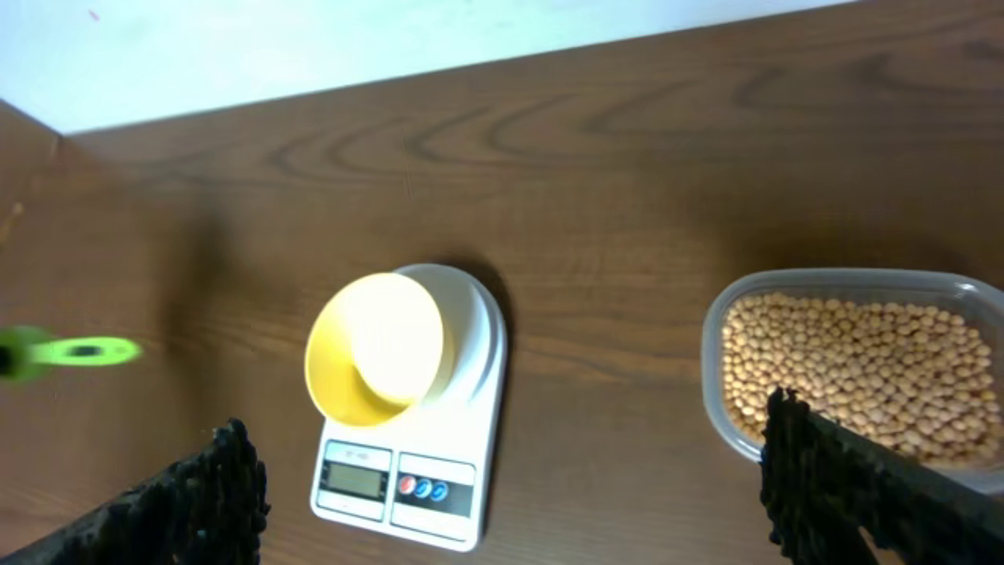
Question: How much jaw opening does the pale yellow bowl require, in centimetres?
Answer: About 11.4 centimeters.

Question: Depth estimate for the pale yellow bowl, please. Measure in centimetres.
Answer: About 42.3 centimeters.

